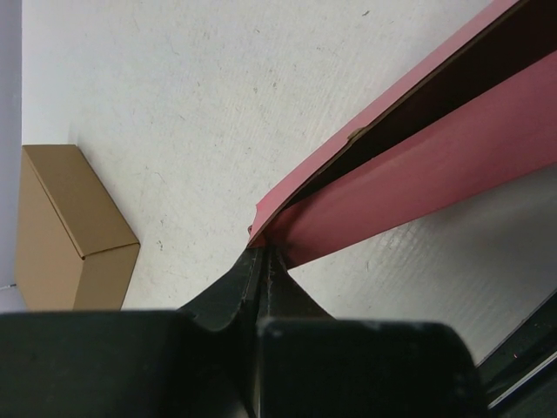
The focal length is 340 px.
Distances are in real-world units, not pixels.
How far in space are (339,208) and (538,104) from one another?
0.060 meters

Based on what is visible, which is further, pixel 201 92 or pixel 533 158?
pixel 201 92

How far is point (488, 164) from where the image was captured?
0.281 ft

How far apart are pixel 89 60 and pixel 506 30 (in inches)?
16.72

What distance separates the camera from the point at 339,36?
187 millimetres

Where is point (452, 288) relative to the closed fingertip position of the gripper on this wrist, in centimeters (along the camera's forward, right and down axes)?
(2.3, 9.4, 2.1)

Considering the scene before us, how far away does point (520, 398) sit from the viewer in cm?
15.9

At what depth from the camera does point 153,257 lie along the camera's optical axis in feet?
1.187

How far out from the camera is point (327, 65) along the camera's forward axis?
195 millimetres

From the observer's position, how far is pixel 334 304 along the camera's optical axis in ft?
0.725

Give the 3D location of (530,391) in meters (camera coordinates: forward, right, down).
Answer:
(0.156, 0.117, 0.082)

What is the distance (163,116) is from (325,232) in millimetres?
241

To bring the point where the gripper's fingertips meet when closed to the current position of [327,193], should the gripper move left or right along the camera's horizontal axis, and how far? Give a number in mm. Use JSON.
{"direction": "right", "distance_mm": 22}

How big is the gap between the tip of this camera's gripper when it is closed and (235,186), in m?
0.122

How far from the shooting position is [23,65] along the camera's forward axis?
53.1 centimetres

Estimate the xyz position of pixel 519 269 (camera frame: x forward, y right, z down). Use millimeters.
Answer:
(152, 109, 25)

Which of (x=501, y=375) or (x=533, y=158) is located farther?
(x=501, y=375)

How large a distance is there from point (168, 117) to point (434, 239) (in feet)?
0.791

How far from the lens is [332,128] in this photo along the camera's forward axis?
0.200m

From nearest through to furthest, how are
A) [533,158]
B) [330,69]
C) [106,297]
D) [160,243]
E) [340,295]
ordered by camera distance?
[533,158] → [330,69] → [340,295] → [160,243] → [106,297]

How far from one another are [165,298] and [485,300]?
0.973ft

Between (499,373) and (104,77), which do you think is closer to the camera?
(499,373)

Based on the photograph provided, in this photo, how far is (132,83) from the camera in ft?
1.094

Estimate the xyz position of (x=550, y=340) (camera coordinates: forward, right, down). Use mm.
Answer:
(149, 120, 56)

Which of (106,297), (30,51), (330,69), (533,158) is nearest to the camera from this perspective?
(533,158)

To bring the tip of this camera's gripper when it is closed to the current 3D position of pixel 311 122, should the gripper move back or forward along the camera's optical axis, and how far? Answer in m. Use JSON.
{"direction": "forward", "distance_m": 0.059}

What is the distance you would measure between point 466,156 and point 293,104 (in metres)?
0.142
